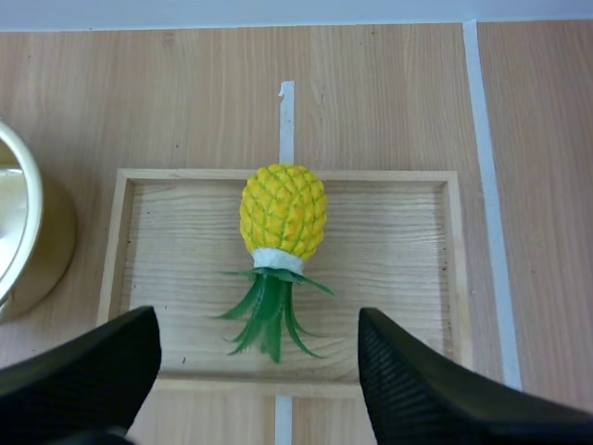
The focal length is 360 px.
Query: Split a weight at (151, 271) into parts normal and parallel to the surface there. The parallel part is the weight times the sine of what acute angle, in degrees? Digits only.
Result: 0
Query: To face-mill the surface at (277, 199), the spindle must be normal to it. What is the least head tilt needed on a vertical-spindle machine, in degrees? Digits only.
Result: 5
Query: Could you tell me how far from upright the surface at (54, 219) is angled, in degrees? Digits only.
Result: 14
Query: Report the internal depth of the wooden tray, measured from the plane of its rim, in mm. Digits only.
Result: 15
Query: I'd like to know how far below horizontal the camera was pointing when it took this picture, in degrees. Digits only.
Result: 77
